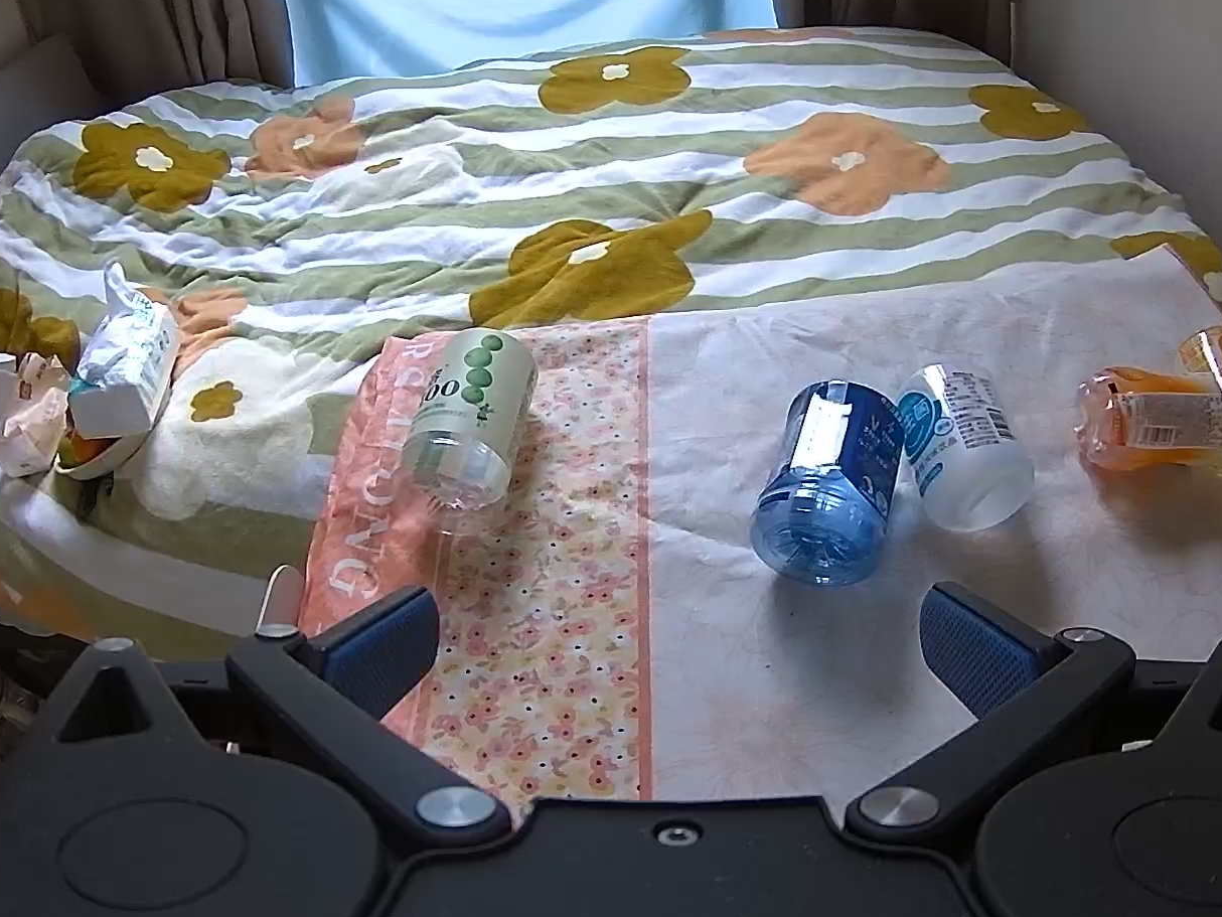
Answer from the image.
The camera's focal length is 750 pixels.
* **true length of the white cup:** 9.1 cm
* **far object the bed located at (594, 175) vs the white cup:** The bed
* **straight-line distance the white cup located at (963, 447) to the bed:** 79.8 cm
